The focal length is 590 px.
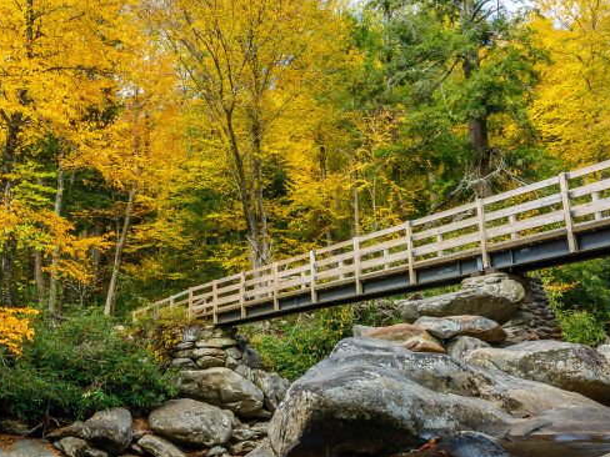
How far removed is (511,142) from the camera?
832 inches

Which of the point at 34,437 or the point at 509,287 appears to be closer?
the point at 34,437

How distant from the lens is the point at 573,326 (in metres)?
17.9

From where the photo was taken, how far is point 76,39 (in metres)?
10.8

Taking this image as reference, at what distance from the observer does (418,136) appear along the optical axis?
2076 cm

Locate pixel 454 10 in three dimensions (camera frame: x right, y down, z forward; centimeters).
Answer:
(465, -698, 2006)

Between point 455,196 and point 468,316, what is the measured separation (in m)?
8.13

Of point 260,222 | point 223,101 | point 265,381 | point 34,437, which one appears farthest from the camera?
point 260,222

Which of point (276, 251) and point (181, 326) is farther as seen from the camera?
point (276, 251)

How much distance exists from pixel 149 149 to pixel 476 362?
13.1m

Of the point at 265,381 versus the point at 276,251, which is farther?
the point at 276,251

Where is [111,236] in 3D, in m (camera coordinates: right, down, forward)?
(-7.80, 0.34, 22.64)

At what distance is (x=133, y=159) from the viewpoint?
619 inches

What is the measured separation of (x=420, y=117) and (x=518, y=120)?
2.86 m

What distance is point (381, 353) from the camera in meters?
7.63

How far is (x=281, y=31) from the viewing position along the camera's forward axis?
17736 millimetres

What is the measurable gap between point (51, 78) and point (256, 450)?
6940 millimetres

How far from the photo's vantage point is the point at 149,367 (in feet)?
40.6

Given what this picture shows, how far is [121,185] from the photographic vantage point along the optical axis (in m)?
15.4

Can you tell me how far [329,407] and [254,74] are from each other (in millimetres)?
14063

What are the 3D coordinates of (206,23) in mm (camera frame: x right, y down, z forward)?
(-2981, -6001, 17322)

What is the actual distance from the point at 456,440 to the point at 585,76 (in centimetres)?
1890

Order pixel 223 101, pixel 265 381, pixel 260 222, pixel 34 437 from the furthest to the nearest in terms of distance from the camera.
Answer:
pixel 260 222 > pixel 223 101 > pixel 265 381 > pixel 34 437
